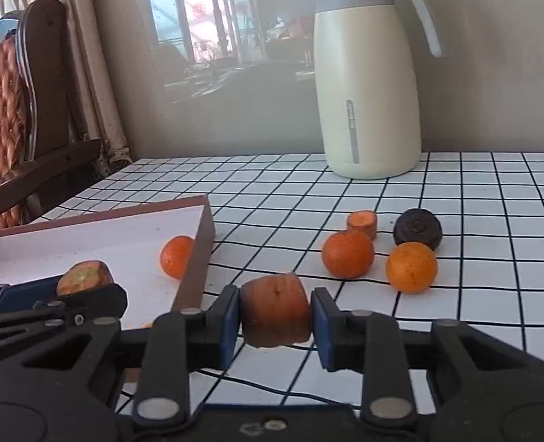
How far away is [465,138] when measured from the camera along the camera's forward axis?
20.89 inches

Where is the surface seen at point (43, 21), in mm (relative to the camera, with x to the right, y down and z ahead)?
(-469, -398, 630)

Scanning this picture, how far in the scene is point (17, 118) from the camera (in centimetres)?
65.8

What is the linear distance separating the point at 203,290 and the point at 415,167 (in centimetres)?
32.2

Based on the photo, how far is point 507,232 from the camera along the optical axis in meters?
0.318

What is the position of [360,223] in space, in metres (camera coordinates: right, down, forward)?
(0.079, 0.002, 0.347)

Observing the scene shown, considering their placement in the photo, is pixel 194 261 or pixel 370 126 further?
pixel 370 126

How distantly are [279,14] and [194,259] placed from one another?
1.460 feet

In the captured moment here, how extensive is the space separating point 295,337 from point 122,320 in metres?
0.226

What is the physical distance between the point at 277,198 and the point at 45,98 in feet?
1.781

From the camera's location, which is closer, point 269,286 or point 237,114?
point 269,286

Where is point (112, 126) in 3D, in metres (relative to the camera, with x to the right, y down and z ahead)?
(-0.343, -0.198, 0.781)

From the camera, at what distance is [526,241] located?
0.985 ft

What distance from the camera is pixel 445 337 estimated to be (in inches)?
3.22

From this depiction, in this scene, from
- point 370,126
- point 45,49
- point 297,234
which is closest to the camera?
point 297,234

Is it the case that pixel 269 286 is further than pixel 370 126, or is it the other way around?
pixel 370 126

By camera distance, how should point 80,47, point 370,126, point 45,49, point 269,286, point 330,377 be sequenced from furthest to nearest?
point 80,47
point 45,49
point 370,126
point 330,377
point 269,286

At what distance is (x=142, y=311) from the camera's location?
31.5 centimetres

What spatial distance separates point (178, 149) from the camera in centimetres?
77.4

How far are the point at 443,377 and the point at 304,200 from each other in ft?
1.298

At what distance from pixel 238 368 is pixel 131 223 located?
236mm

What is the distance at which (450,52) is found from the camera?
0.486 metres

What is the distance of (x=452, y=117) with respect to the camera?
52.7 cm
